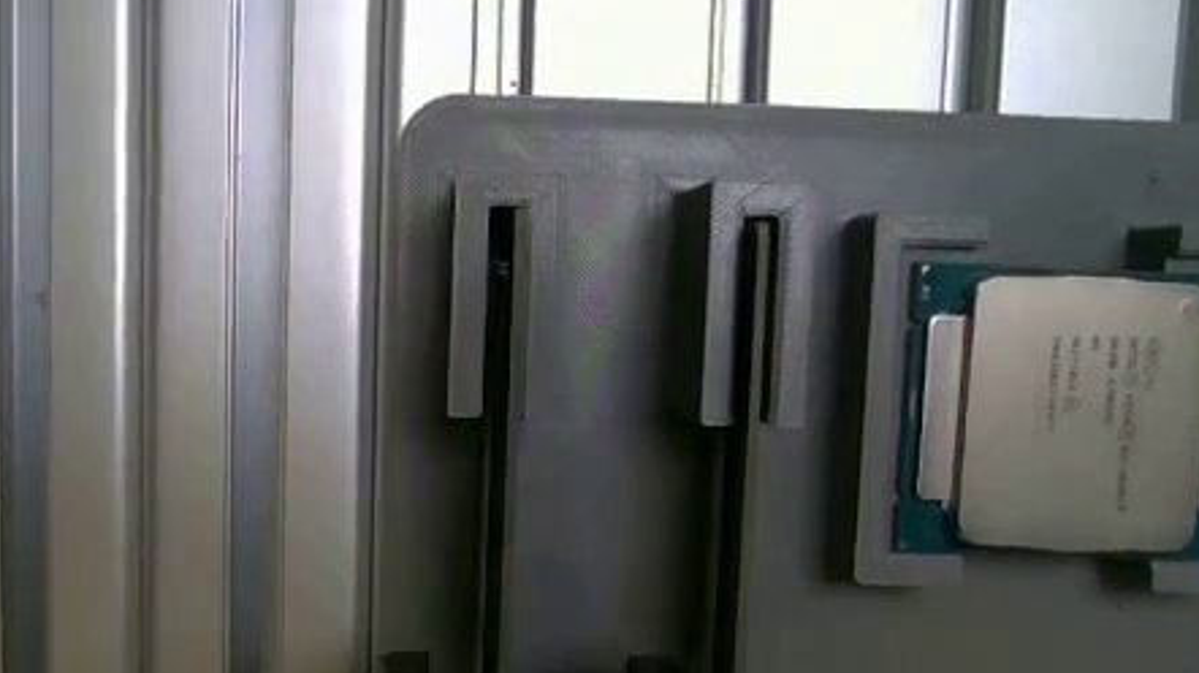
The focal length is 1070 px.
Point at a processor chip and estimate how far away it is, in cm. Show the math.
Pixel: (1086, 394)
Edges: (1075, 553), (1097, 277)
Span in pixels = √((1097 - 1075)² + (553 - 277)²) = 277 px
Actual span ≈ 4.2 cm
Depth = focal length × actual span / span in pixels = 1070 × 4.2 / 277 = 16.2 cm
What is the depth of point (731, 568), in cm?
17.2
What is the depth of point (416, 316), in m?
0.177
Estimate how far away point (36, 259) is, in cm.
18.4
